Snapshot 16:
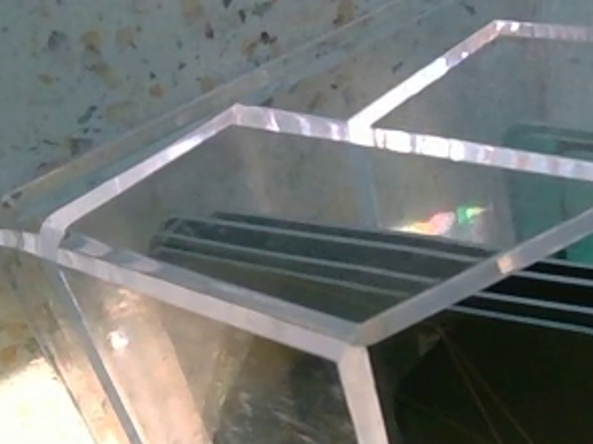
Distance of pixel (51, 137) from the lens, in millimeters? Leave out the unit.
90
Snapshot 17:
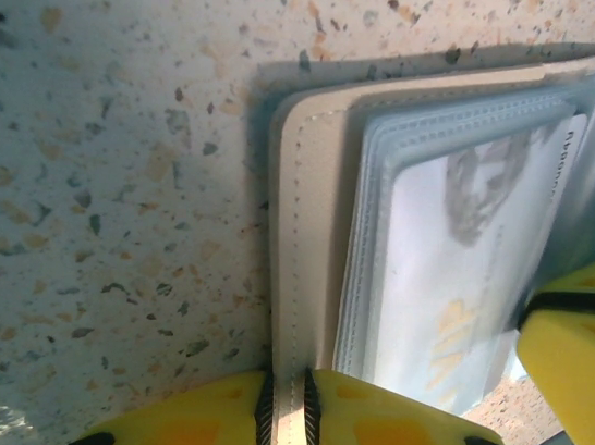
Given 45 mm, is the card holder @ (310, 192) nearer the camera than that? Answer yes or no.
no
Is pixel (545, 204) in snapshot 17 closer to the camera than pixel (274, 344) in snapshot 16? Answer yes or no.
no
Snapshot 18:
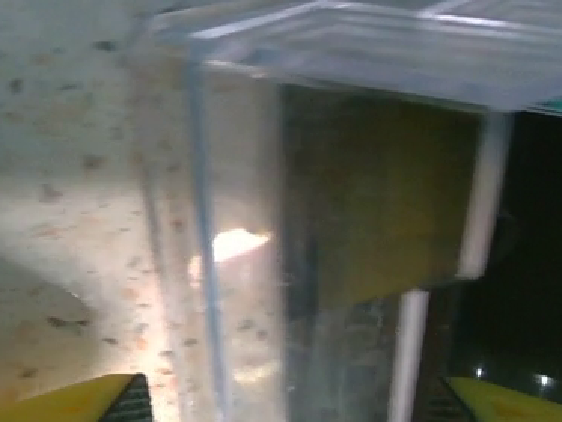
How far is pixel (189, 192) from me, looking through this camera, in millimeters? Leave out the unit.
97
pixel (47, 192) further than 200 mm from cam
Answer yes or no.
no
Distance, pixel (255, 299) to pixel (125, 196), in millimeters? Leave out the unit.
37
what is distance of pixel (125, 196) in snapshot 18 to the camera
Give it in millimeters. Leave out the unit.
89
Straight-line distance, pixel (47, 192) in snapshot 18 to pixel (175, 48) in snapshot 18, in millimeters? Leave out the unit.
27
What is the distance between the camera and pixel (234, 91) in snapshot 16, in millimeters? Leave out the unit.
102
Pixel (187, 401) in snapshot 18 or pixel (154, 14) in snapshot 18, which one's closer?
pixel (154, 14) in snapshot 18
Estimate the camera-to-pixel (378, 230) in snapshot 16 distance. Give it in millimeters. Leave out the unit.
85
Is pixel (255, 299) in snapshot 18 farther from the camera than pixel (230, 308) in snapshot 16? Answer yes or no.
yes
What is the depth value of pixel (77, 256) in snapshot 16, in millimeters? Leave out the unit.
89
